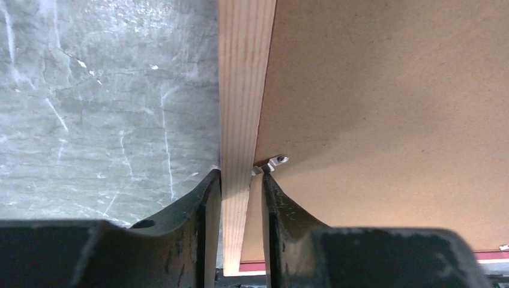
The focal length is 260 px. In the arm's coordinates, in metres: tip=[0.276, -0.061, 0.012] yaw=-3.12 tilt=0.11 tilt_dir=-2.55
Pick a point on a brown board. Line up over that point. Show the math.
Brown board: pixel (384, 118)
Spot straight below the gripper: (243, 175)
Gap right in the image: about 0.071 m
Gap up in the image: about 0.038 m
Image right, in the arm's axes = (cos(yaw), sin(yaw)) = (cos(-3.12), sin(-3.12)) = (-1.000, -0.022)
Image up, in the arm's axes = (-sin(yaw), cos(yaw)) = (0.022, -1.000)
Move = gap right * image right + gap up * image up = 0.071 * (-1.000, -0.022) + 0.038 * (0.022, -1.000) = (-0.070, -0.040) m
Goal = tip + move = (0.276, -0.061) + (-0.070, -0.040) = (0.206, -0.101) m
Distance to move = sqrt((-0.070)^2 + (-0.040)^2) = 0.081 m
Lined up before the move (within 0.02 m)? 0.081 >= 0.02, so no
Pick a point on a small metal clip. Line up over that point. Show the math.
Small metal clip: pixel (281, 158)
Spot straight below the gripper: (243, 175)
Gap right in the image: about 0.022 m
Gap up in the image: about 0.011 m
Image right, in the arm's axes = (cos(yaw), sin(yaw)) = (cos(-3.12), sin(-3.12)) = (-1.000, -0.022)
Image up, in the arm's axes = (-sin(yaw), cos(yaw)) = (0.022, -1.000)
Move = gap right * image right + gap up * image up = 0.022 * (-1.000, -0.022) + 0.011 * (0.022, -1.000) = (-0.022, -0.011) m
Goal = tip + move = (0.276, -0.061) + (-0.022, -0.011) = (0.254, -0.072) m
Distance to move = sqrt((-0.022)^2 + (-0.011)^2) = 0.025 m
Lined up before the move (within 0.02 m)? 0.025 >= 0.02, so no
